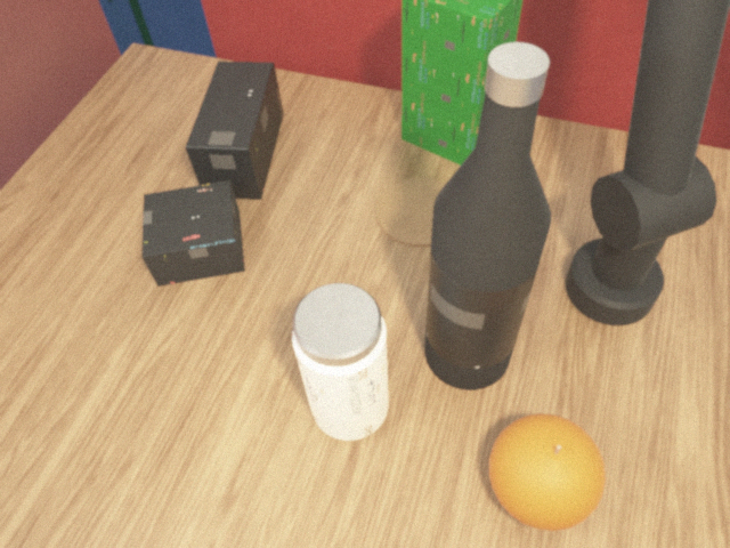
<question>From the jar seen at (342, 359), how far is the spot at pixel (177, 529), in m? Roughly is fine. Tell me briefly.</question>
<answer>roughly 0.21 m</answer>
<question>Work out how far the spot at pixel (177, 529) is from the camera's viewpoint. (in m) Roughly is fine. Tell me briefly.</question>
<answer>Somewhere near 0.48 m.</answer>
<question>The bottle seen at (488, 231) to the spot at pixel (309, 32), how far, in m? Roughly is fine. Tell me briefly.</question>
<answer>Best guess: 0.72 m.</answer>
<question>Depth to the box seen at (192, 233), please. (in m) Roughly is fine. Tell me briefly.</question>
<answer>I'd say 0.59 m.</answer>
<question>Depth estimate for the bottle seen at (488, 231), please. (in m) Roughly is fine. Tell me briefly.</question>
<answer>About 0.38 m from the camera.</answer>
